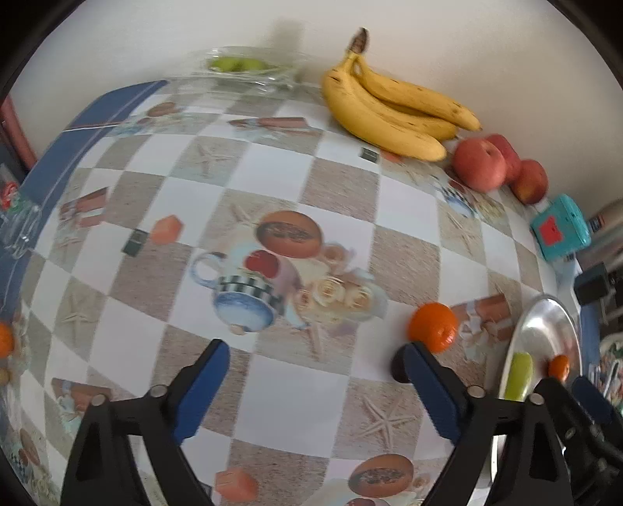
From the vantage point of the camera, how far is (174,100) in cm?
24.0

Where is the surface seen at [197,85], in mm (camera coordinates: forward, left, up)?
(259, 191, 303)

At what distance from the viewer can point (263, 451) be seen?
12.2 cm

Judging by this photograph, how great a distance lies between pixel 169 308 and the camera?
0.15m

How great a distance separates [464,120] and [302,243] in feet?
0.91

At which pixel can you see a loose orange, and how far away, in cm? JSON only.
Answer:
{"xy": [433, 327], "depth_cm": 14.1}

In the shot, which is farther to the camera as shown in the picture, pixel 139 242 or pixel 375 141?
pixel 375 141

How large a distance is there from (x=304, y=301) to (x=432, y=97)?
28.7 centimetres

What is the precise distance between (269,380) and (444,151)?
0.960 feet

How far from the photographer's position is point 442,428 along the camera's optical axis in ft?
0.21

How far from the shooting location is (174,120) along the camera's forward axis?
21.9 centimetres

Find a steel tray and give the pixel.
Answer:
(545, 327)

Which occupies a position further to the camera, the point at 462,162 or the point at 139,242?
the point at 462,162

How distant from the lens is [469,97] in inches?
9.32

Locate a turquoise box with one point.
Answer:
(559,228)

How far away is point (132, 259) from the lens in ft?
0.50

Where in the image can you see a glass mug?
[16,226]

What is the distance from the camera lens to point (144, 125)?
0.692 feet

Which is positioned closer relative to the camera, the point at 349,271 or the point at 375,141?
the point at 349,271

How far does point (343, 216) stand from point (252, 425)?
0.17 meters

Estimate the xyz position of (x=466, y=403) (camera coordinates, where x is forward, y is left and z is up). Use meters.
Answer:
(0.061, -0.052, -0.044)
